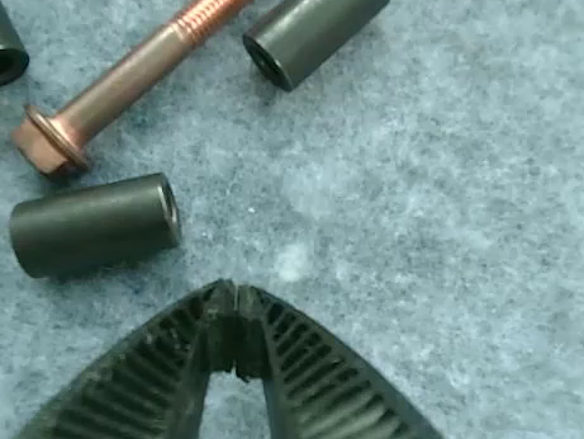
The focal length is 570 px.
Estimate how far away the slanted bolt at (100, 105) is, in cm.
13.6
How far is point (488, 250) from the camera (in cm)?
13.9
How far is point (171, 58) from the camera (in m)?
0.139
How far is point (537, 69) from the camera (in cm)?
14.5
